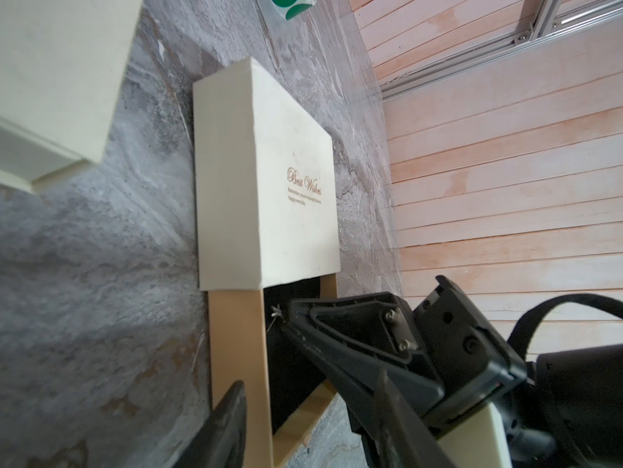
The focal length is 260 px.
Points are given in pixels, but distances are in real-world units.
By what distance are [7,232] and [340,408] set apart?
248 mm

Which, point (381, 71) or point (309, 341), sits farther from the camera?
point (381, 71)

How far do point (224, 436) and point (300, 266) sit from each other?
0.075 meters

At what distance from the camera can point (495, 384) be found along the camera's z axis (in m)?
0.113

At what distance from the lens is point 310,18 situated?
0.290 m

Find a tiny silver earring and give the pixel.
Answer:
(277,312)

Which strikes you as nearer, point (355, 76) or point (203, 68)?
point (203, 68)

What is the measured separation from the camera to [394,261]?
606 mm

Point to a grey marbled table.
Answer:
(65, 303)

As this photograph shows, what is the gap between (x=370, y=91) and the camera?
57.5 centimetres

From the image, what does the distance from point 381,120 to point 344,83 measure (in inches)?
12.44

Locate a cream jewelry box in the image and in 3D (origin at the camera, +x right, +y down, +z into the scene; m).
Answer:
(263,134), at (-0.021, -0.041, 0.117)

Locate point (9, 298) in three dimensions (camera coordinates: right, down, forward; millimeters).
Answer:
(-77, 15, 66)

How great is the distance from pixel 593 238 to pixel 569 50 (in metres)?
0.418

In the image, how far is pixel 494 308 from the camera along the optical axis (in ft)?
2.206

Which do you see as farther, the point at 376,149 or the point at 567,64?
the point at 567,64

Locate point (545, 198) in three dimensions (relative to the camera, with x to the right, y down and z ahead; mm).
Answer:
(568, -80, 637)

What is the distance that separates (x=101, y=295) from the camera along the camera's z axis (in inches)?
3.32

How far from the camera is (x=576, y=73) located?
0.621 metres

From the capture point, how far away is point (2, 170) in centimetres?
6.5
